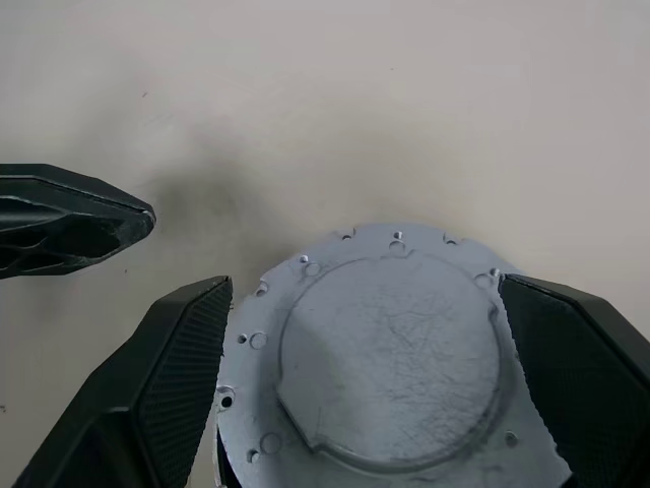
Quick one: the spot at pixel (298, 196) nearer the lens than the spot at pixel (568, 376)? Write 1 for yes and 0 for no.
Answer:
0
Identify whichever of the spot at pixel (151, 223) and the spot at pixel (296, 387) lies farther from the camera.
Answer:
the spot at pixel (151, 223)
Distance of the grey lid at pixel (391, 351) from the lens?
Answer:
Close to 3.8 inches.
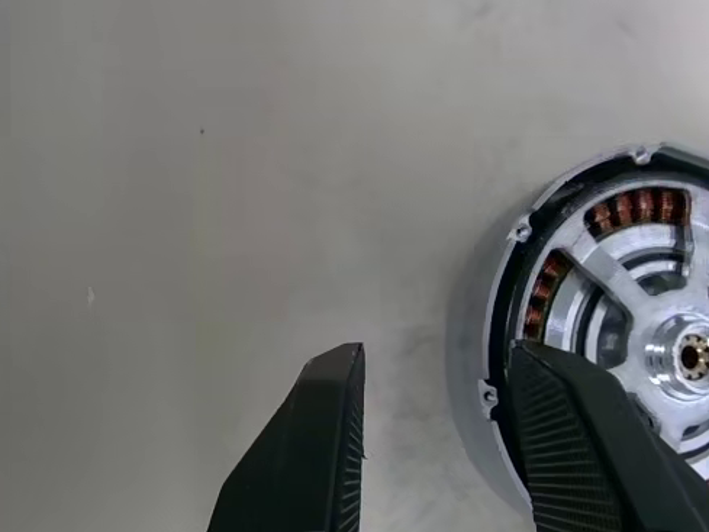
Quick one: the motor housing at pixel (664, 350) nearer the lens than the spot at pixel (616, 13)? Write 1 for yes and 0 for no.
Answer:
1
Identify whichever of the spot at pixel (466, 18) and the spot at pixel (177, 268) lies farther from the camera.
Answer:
the spot at pixel (466, 18)
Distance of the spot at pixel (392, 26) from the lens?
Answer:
Close to 6.1 inches.
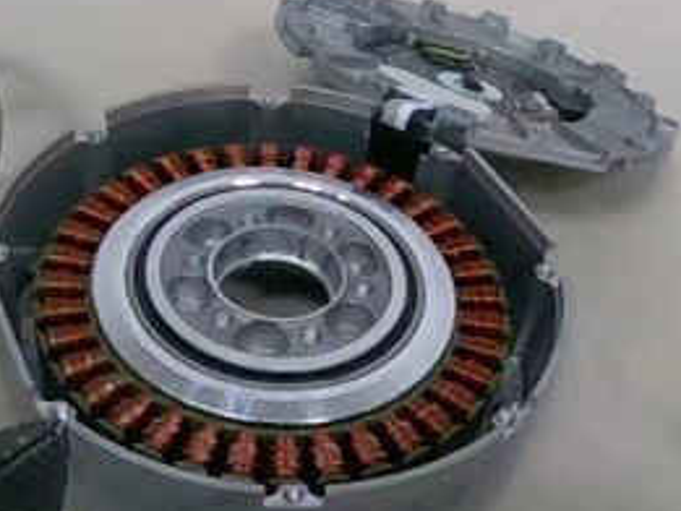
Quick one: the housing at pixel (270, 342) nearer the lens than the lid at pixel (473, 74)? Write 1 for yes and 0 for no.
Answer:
1
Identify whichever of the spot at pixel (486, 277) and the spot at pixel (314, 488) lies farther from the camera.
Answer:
the spot at pixel (486, 277)
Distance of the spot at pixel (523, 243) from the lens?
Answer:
Close to 6.8 inches.
